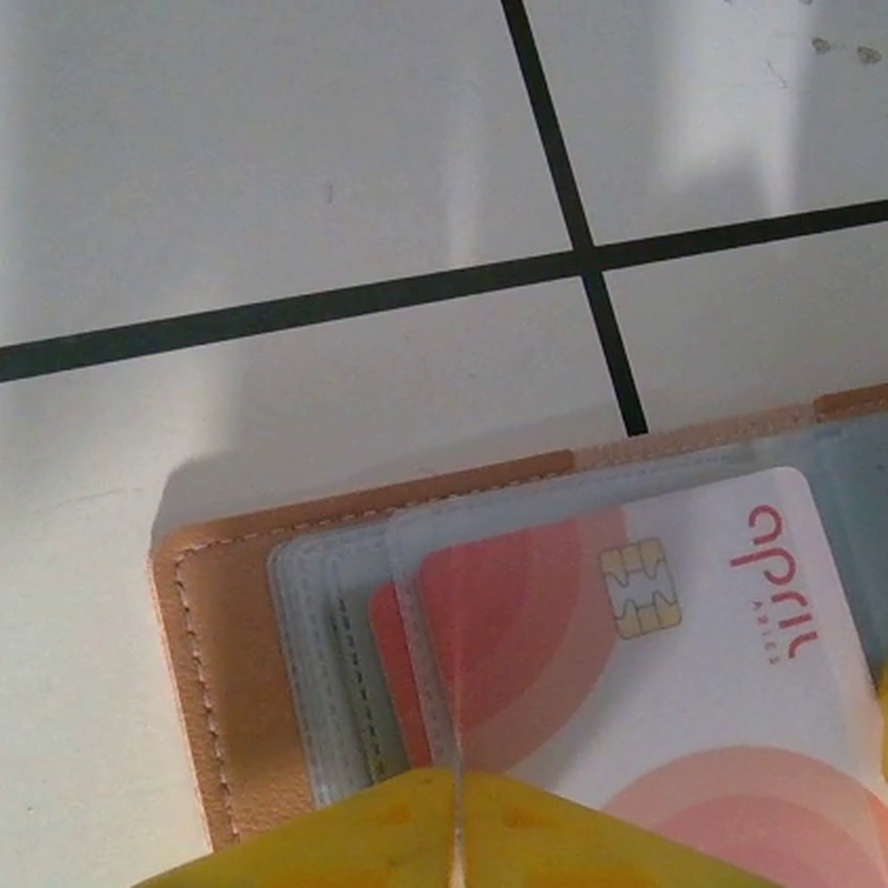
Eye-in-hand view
The leather seen at (209, 569) is located 0.040m from the end effector's fingertips.
